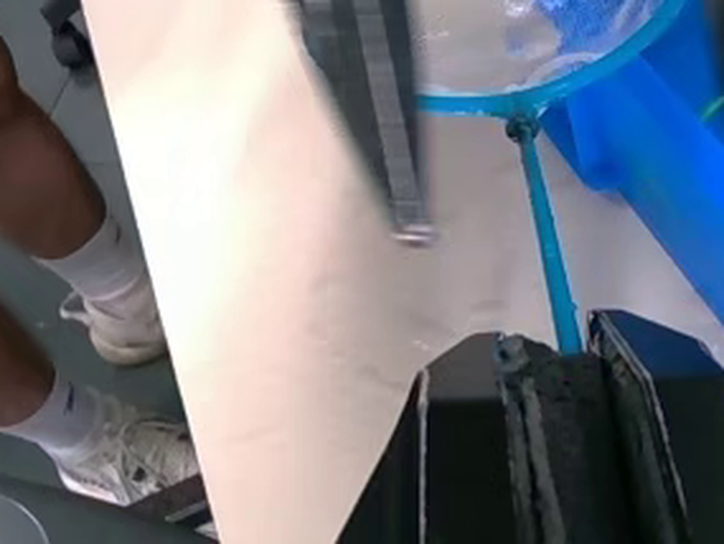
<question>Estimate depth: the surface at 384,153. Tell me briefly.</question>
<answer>11.7 centimetres or so.</answer>
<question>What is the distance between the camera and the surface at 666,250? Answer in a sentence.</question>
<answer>The camera is 25.5 centimetres from the surface at 666,250.</answer>
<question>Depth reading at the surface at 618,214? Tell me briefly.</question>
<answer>Depth: 27.4 centimetres.</answer>
